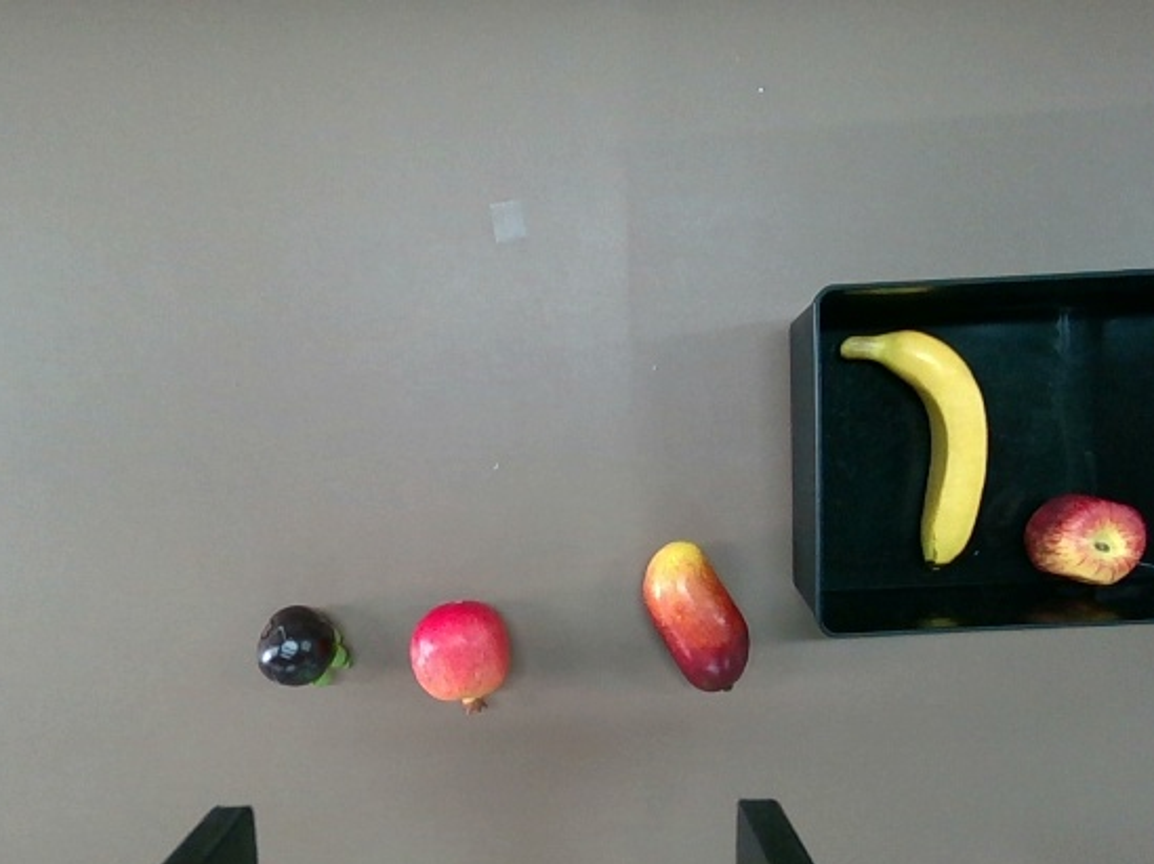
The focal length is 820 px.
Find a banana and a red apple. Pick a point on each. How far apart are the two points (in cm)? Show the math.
Banana: pixel (913, 356), depth ≈ 60.1 cm
Red apple: pixel (1081, 537), depth ≈ 58.7 cm
Gap across the image ≈ 17.8 cm
Depth gap = 60.1 − 58.7 = 1.4 cm
Distance = √(gap across the image² + depth gap²) = √(17.8² + 1.4²) = 17.9 cm
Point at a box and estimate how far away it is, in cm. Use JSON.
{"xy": [1096, 366], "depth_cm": 63.2}
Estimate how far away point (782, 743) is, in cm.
67.4
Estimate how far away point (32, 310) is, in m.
0.645
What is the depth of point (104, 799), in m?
0.695
